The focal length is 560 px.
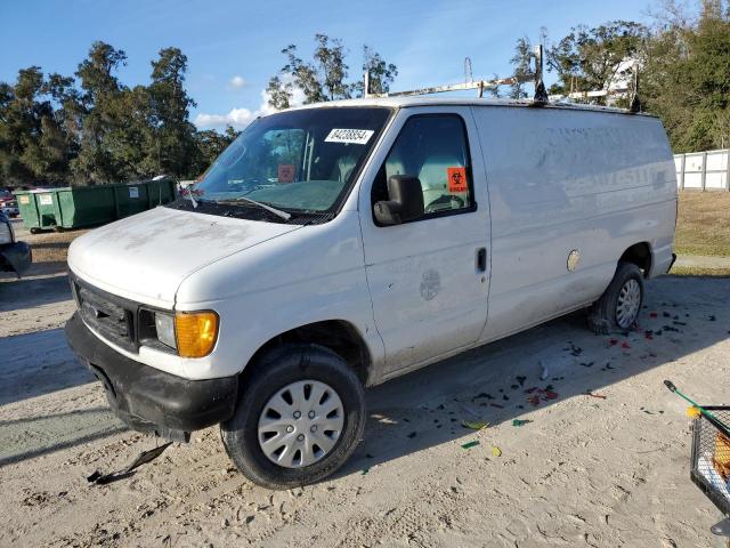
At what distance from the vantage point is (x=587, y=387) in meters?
4.52

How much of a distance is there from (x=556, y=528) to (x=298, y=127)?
2.99 m

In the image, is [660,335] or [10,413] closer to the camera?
[10,413]

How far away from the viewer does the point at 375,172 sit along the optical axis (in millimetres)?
3361

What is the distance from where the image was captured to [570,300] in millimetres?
5012

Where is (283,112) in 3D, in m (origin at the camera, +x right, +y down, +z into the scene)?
(-0.63, -1.25, 4.29)

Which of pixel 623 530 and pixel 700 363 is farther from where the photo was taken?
pixel 700 363

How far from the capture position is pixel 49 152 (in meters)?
50.3

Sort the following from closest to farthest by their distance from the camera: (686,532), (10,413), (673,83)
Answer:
(686,532)
(10,413)
(673,83)

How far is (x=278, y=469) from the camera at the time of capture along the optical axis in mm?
3115

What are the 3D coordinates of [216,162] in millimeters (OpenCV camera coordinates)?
(-1165, -870, 4348)

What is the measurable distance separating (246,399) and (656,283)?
6987 mm

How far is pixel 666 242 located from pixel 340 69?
2295 cm

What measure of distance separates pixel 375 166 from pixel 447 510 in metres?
2.01

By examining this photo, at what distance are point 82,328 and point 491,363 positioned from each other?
10.9 ft

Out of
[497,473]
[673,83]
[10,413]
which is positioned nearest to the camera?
[497,473]

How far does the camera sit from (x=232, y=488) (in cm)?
324

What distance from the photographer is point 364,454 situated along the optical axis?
3.58m

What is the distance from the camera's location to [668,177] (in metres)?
5.89

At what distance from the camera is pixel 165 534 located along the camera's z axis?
2867mm

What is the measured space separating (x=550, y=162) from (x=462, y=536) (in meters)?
2.98

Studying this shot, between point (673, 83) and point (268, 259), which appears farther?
point (673, 83)

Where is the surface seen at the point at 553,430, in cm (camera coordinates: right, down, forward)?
(130, 108, 384)
